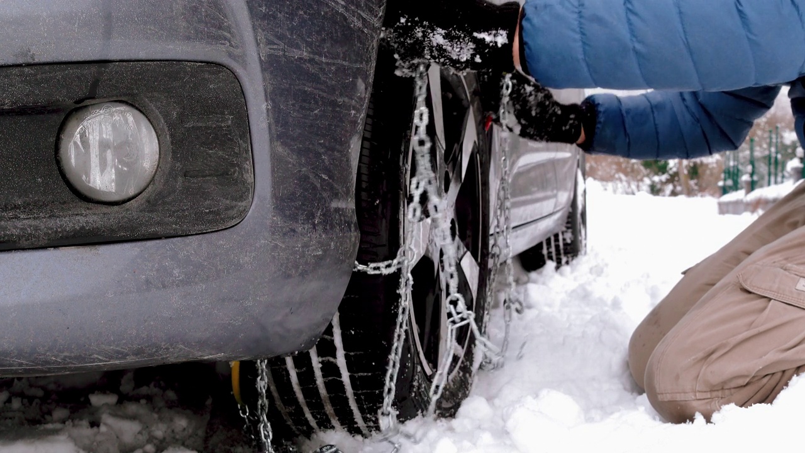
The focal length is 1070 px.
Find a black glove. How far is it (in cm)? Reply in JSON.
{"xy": [538, 109], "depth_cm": 157.5}
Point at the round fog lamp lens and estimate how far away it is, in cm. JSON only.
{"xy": [109, 151], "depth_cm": 99.1}
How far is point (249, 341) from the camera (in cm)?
103.4
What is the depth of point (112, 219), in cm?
98.6
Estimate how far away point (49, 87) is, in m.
0.962
